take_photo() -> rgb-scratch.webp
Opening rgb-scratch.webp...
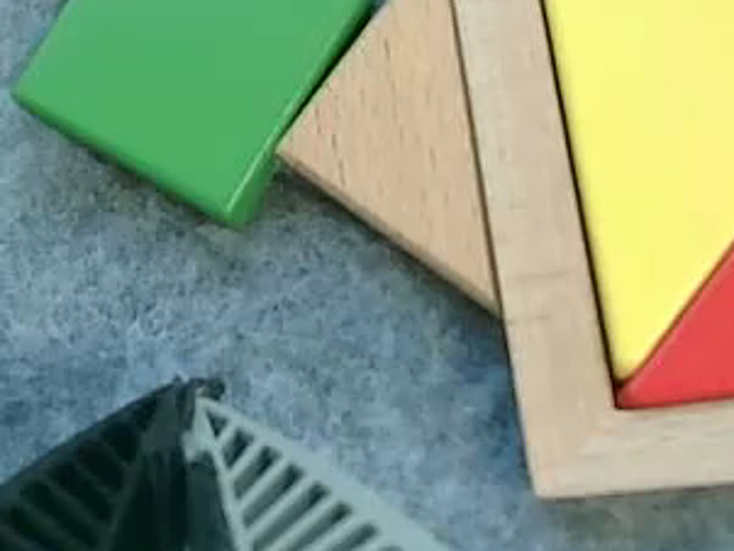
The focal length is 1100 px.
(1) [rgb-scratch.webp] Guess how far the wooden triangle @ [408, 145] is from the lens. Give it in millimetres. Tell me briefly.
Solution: It's 139 mm away.
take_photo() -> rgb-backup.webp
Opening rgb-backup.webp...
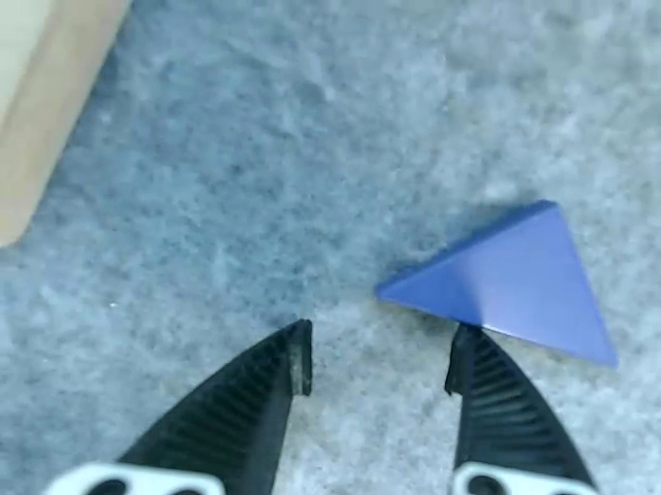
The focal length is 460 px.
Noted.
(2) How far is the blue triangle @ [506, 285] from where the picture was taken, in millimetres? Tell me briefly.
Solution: The camera is 116 mm from the blue triangle @ [506, 285].
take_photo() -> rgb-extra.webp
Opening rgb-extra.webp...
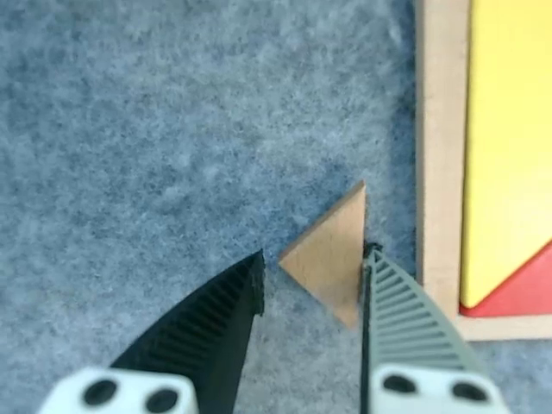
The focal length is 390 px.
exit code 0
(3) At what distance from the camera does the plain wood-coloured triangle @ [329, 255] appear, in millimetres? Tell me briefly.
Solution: I'd estimate 114 mm.
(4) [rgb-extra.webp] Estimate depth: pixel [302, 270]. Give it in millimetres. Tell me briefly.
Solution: 116 mm.
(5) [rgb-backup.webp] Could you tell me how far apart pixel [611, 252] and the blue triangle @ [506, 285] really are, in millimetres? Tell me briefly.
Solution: Roughly 32 mm in a straight line.
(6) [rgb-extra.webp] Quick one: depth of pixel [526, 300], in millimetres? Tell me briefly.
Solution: It's about 108 mm away.
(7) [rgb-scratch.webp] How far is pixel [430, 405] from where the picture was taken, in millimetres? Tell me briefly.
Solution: Looks like 143 mm.
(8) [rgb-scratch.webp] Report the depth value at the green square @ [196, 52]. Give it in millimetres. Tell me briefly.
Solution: Approximately 142 mm.
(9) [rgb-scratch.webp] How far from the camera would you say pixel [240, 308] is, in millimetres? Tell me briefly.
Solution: Depth: 148 mm.
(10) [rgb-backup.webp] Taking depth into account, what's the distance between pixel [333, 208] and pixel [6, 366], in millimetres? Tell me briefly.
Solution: Somewhere around 95 mm.
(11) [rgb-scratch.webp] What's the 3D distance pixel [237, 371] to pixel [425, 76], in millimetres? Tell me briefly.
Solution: About 46 mm.
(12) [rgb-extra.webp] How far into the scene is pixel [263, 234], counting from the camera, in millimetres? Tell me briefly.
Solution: Estimated at 120 mm.
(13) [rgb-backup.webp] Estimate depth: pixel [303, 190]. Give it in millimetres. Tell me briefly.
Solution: Somewhere near 115 mm.
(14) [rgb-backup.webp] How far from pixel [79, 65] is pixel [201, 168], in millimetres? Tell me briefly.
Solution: roughly 33 mm
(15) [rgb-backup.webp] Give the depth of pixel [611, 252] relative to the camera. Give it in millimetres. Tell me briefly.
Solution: Close to 124 mm.
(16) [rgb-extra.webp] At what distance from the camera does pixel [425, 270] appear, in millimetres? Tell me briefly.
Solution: Pixel [425, 270] sits about 109 mm away.
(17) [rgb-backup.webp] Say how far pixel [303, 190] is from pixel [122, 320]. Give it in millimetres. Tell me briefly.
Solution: Somewhere around 57 mm.
